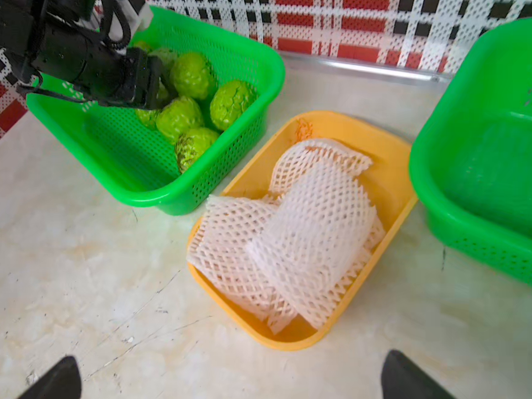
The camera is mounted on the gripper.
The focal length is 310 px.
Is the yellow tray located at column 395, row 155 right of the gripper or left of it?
right
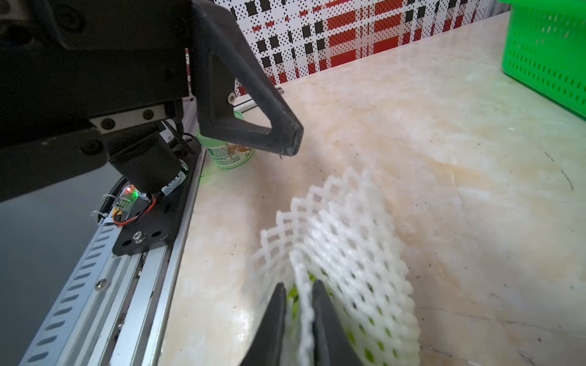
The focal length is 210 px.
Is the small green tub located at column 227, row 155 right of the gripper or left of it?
left
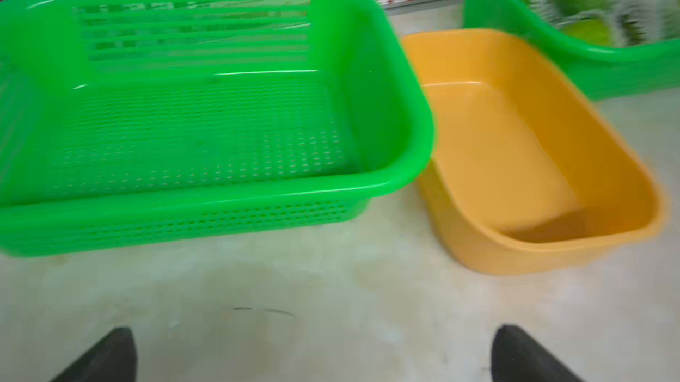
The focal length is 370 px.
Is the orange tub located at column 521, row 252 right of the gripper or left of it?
right
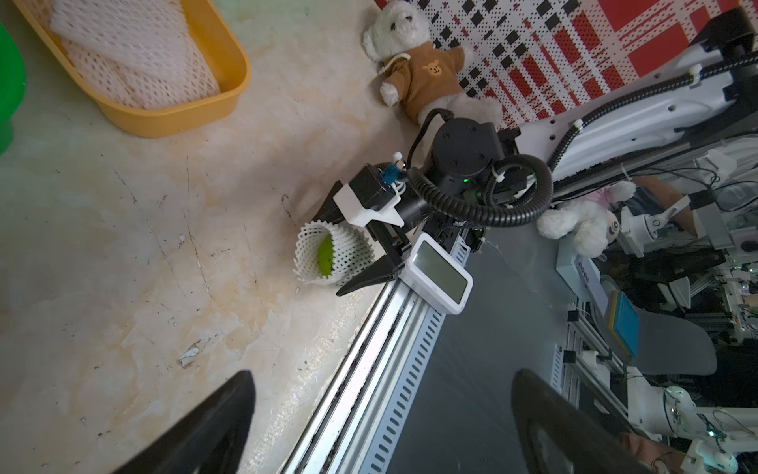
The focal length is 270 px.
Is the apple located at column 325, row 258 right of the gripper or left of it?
left
